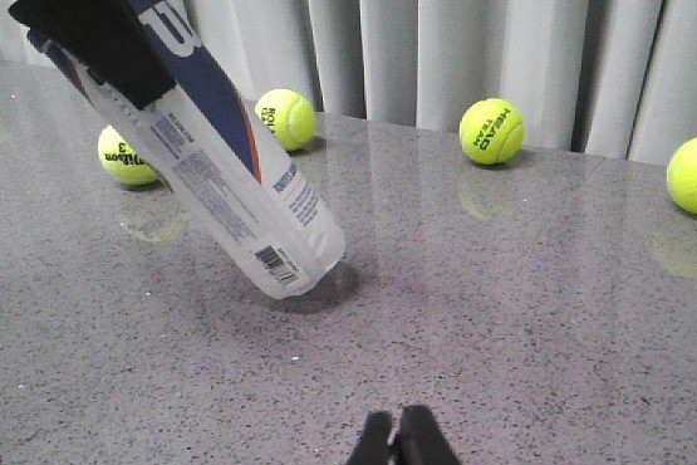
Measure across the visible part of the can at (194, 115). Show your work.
Actual size ≈ 6.8 cm
Edges: (146, 161), (230, 82)
Size in pixels = √((230 - 146)² + (161 - 82)²) = 115 px
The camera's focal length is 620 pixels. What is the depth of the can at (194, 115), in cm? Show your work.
Depth = focal length × actual size / size in pixels = 620 × 6.8 / 115 = 36.7 cm
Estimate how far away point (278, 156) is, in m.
0.391
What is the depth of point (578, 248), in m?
0.500
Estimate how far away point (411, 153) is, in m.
0.687
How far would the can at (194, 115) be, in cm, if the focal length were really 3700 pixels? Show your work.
Depth = focal length × actual size / size in pixels = 3700 × 6.8 / 115 = 218.8 cm
